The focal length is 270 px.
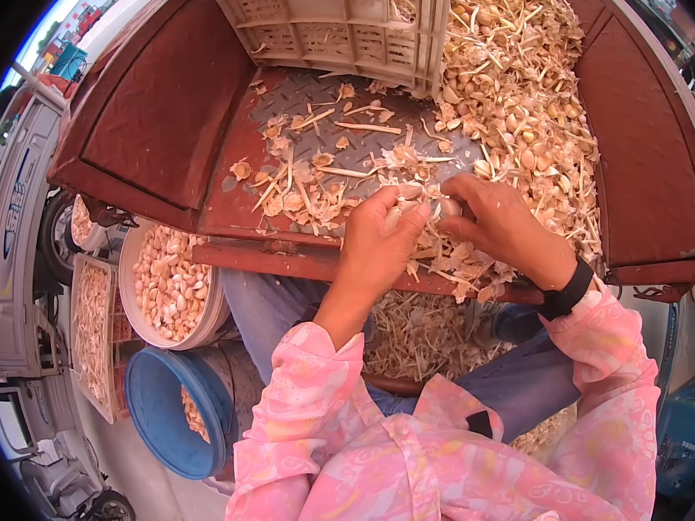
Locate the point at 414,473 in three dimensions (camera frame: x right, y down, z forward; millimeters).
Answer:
(57, 191, 176)

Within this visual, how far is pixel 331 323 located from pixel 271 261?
14.4cm

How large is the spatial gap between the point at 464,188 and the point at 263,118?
31.0 centimetres

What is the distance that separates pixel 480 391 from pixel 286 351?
280 mm

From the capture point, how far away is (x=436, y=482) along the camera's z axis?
0.16 meters

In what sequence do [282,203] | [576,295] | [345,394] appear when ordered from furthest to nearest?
[282,203]
[345,394]
[576,295]

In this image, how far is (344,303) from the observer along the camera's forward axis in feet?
0.69

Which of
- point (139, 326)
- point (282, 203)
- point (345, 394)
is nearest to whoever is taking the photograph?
point (345, 394)

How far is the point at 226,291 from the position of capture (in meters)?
0.36

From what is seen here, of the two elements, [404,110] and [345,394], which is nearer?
[345,394]

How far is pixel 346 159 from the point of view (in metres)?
0.34

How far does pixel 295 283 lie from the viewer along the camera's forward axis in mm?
396

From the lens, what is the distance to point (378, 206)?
228 mm

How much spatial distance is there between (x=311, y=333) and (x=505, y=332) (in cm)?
49.2

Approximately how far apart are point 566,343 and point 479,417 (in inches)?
6.52

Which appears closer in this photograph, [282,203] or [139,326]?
[282,203]

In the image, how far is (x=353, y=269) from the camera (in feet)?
0.69

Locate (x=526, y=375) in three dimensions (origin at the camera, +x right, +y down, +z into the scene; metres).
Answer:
(0.236, 0.153, 0.273)

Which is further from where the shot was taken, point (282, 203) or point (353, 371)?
point (282, 203)

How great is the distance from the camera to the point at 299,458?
19.9cm

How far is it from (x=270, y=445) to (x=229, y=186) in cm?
32.3

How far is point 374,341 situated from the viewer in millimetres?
643

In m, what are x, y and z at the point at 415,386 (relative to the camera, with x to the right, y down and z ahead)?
(0.124, 0.235, 0.446)
